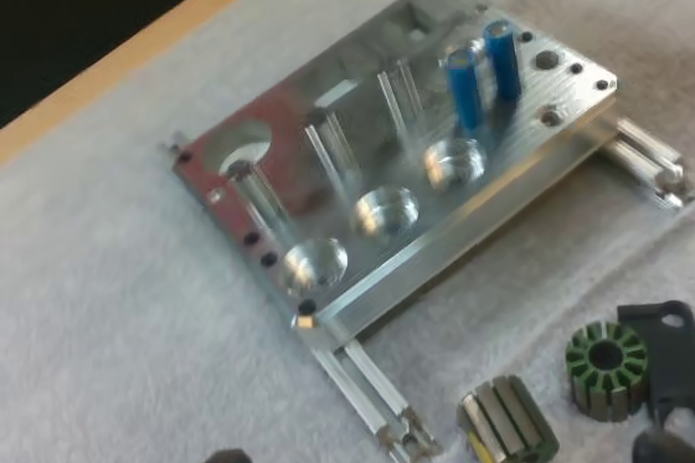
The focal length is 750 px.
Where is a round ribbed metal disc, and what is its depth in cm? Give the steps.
Position in the image: (605, 353)
Endpoints: (606, 322), (606, 420)
Apparent size = 420 - 322 = 98 px
True size ≈ 5.0 cm
Distance from the camera = focal length * true size / apparent size = 750 * 5.0 / 98 = 38.3 cm
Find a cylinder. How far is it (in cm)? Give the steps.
Position in the image: (500, 37)
Endpoints: (497, 22), (508, 100)
Apparent size = sqrt((508 - 497)^2 + (100 - 22)^2) = 79 px
True size ≈ 4.6 cm
Distance from the camera = focal length * true size / apparent size = 750 * 4.6 / 79 = 43.7 cm
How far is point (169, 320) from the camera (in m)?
0.49
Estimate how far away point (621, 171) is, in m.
0.47
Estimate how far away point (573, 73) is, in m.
0.45
